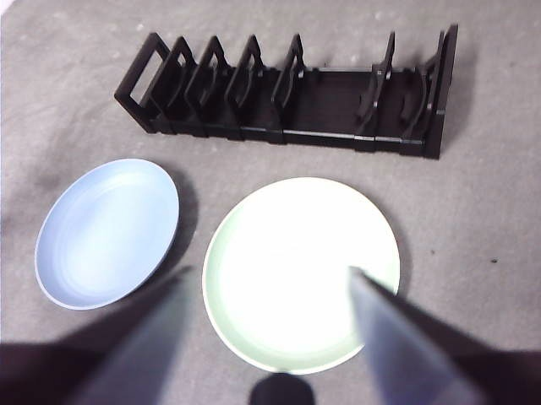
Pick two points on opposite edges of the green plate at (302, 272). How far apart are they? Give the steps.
Actual size ≈ 20.3 cm
Edges: (243, 360), (352, 188)
Apparent size = √((352 − 243)² + (360 − 188)²) = 204 px
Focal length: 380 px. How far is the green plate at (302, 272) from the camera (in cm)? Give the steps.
Depth = focal length × actual size ÷ apparent size = 380 × 20.3 ÷ 204 = 37.8 cm
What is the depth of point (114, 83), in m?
0.636
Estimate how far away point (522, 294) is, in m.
0.336
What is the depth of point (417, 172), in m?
0.417
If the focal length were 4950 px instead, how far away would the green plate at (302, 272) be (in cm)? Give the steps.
Depth = focal length × actual size ÷ apparent size = 4950 × 20.3 ÷ 204 = 492.6 cm
